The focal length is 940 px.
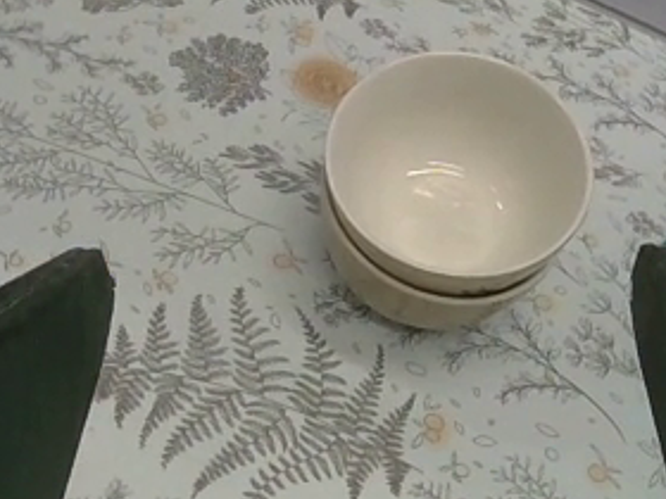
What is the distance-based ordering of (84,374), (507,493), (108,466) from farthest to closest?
(507,493) → (108,466) → (84,374)

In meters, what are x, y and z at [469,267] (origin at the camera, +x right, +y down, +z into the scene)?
(0.064, 0.008, 0.436)

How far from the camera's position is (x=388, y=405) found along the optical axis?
16.90 inches

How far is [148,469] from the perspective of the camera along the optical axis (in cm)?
39.3

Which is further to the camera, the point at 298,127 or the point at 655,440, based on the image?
the point at 298,127

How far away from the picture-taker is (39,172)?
0.464 meters

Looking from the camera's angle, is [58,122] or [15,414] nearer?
[15,414]

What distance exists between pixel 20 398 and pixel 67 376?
0.017 m

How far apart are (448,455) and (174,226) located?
0.168 metres

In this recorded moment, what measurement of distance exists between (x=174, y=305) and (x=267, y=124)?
12.4cm

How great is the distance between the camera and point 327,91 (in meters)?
0.532

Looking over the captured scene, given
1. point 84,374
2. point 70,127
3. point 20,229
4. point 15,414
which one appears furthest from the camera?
point 70,127

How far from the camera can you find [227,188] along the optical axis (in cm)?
48.0

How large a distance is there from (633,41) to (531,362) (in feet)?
0.894

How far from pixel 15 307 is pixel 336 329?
1.096 feet

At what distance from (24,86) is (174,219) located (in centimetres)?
11.4

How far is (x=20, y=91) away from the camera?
49.0 cm

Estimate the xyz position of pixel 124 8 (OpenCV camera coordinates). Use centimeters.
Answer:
(-12.1, -14.1, 53.8)

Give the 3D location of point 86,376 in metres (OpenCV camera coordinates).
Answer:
(-0.036, 0.018, 0.142)

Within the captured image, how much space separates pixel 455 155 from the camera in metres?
0.449

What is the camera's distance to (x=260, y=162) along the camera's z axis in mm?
493

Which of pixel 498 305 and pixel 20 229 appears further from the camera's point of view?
pixel 20 229

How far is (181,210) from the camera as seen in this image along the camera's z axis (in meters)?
0.467
